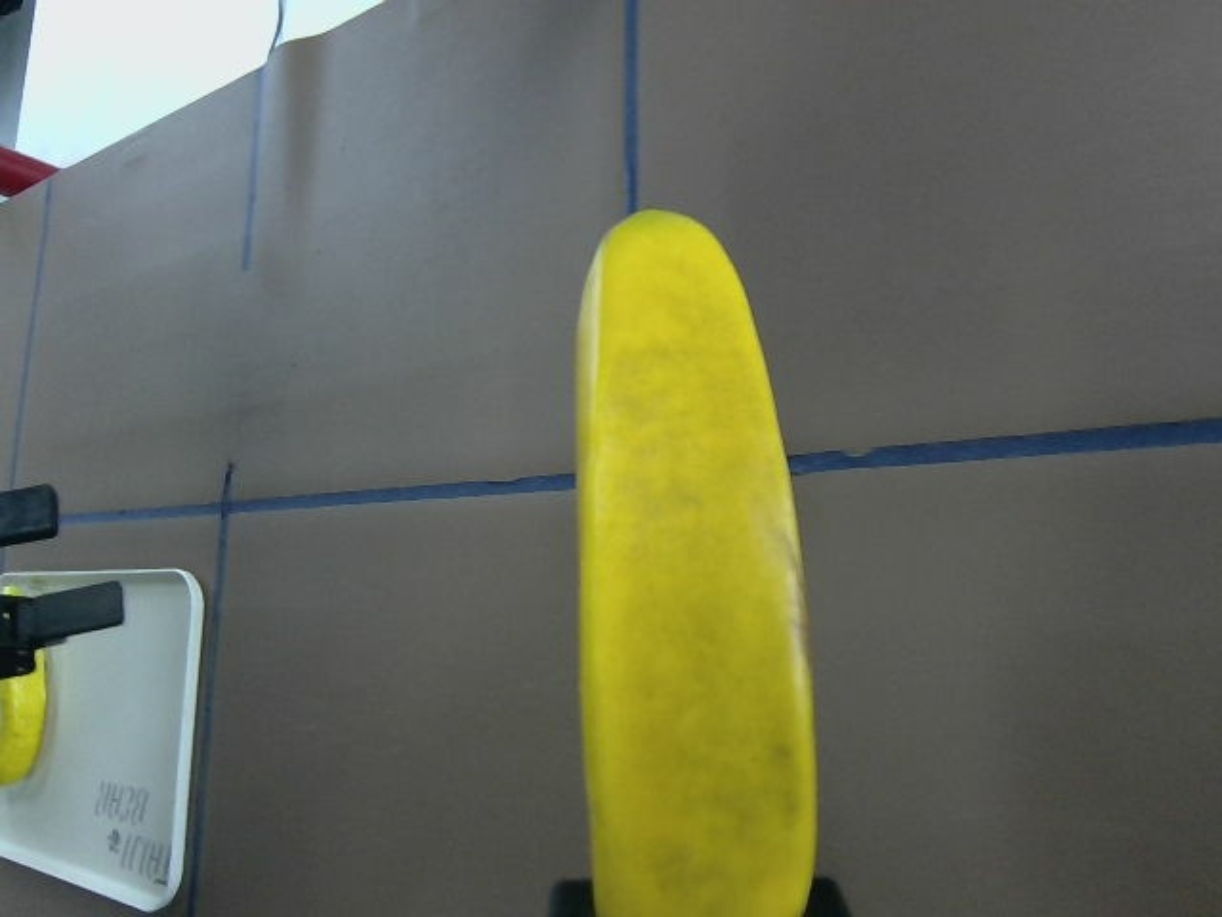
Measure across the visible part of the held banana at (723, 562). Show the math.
Physical size ≈ 3.1 cm
Endpoints: (580, 570), (801, 559)
Apparent size = √((801 − 580)² + (570 − 559)²) = 221 px
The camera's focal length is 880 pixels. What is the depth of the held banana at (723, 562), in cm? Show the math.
Distance = focal length × physical size ÷ apparent size = 880 × 3.1 ÷ 221 = 12.3 cm
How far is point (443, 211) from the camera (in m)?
0.634
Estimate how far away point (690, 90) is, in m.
0.528
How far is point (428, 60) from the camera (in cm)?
66.8
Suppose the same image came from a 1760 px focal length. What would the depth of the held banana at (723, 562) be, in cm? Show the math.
Distance = focal length × physical size ÷ apparent size = 1760 × 3.1 ÷ 221 = 24.7 cm
